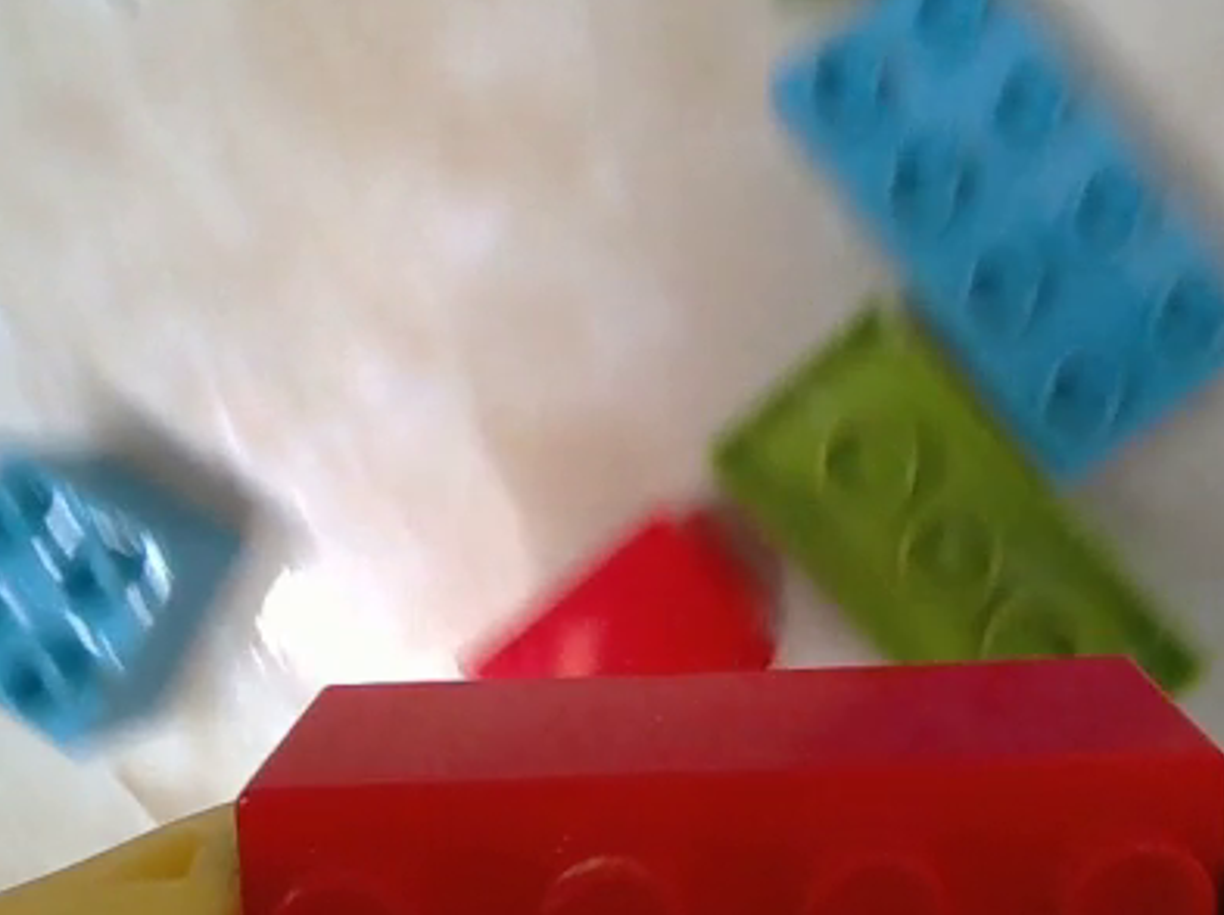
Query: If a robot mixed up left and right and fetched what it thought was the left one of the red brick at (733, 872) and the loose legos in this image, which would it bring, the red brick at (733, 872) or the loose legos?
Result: the loose legos
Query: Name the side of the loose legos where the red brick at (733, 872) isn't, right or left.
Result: right
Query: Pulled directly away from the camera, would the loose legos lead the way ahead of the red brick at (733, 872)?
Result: yes
